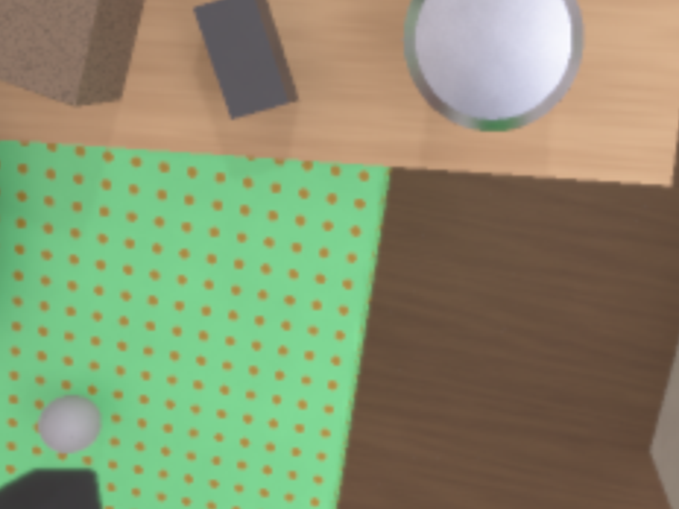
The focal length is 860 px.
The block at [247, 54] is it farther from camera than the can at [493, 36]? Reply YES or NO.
YES

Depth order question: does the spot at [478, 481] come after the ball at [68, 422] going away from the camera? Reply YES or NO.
YES

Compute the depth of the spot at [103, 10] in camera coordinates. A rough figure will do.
14 inches

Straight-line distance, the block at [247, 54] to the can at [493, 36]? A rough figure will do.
6 inches

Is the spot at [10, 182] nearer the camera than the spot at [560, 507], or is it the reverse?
the spot at [10, 182]

